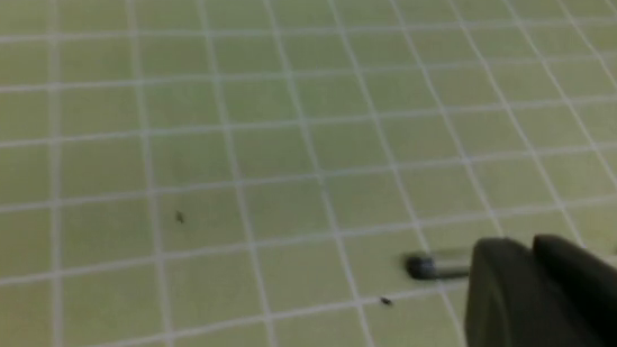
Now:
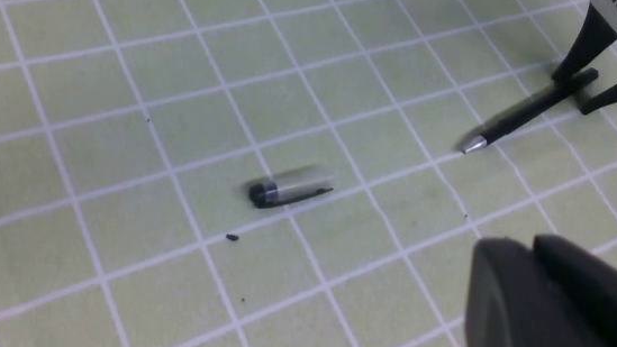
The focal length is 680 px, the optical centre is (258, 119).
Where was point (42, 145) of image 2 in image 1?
[232, 195]
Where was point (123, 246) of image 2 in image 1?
[288, 291]
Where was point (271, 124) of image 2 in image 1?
[433, 207]
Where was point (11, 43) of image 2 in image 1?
[219, 110]
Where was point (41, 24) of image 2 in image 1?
[243, 97]
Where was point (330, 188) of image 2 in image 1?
hidden
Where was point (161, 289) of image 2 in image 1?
[316, 335]
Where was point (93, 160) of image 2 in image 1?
[272, 214]
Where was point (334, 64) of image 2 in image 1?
[501, 161]
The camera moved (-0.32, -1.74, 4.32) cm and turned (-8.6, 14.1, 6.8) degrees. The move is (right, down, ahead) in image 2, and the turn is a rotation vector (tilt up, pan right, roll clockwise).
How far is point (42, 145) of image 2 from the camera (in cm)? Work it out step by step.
Same point in image 1: (232, 195)
Lens distortion: small
Without the rotation = (232, 195) rotated by (8.6, -14.1, -6.8) degrees = (64, 106)
Parallax in y = 106 - 145 = -39 px
Pixels from centre = 106 - 119 = -13 px
Depth = (focal length * move down - pixels from centre * move ahead) / parallax = (680 * (-1.74) - (-13) * 4.32) / (-39) = (-1183.2 - (-56.16)) / (-39) = -1127.04 / (-39) = 28.9 cm
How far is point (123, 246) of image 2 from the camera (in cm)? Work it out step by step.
Same point in image 1: (288, 291)
Lens distortion: small
Without the rotation = (288, 291) rotated by (8.6, -14.1, -6.8) degrees = (134, 193)
Parallax in y = 193 - 246 = -53 px
Pixels from centre = 193 - 119 = 74 px
Depth = (focal length * move down - pixels from centre * move ahead) / parallax = (680 * (-1.74) - 74 * 4.32) / (-53) = (-1183.2 - 319.68) / (-53) = -1502.88 / (-53) = 28.4 cm
